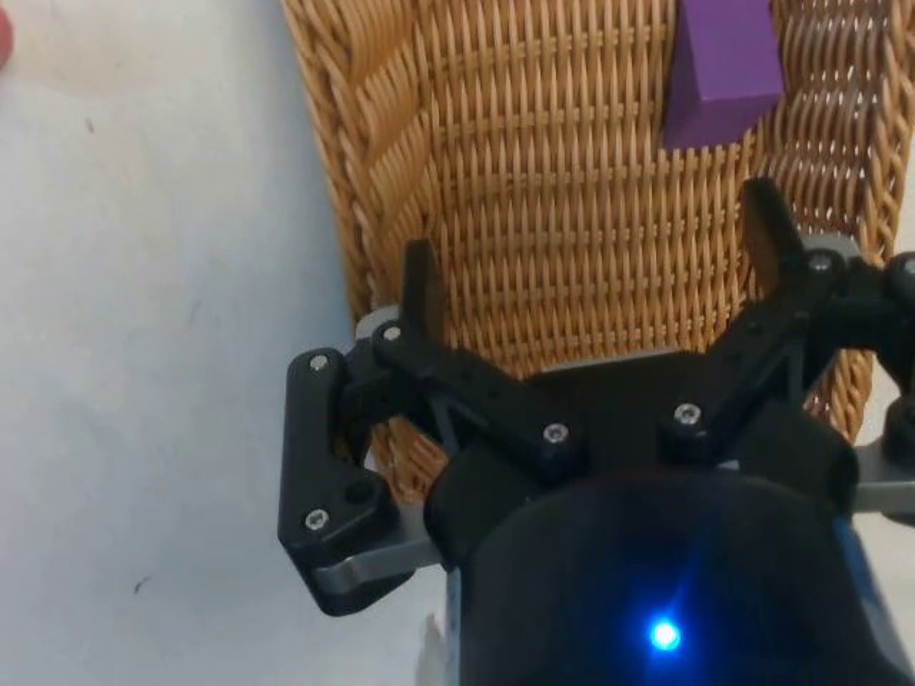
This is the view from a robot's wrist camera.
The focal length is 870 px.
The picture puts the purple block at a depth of 297 mm.
